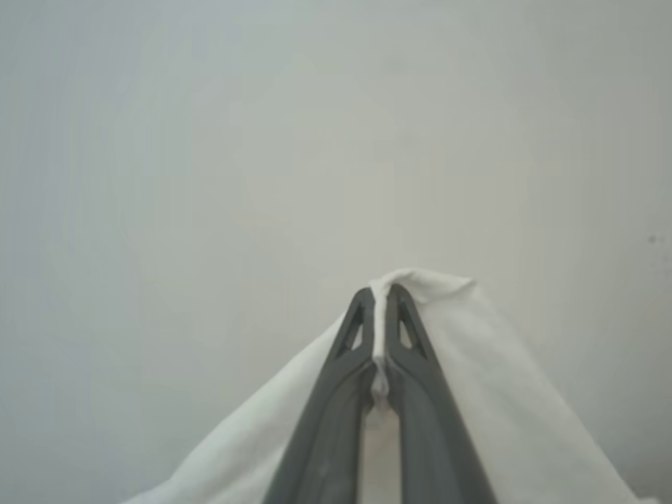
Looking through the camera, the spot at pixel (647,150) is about 0.36m away.
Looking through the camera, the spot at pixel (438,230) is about 0.43m away.
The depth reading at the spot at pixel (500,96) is 0.40m.
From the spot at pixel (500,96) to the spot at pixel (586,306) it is 0.24m.
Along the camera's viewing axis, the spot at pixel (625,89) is 0.36m out.
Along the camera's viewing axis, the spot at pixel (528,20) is 0.38m out.
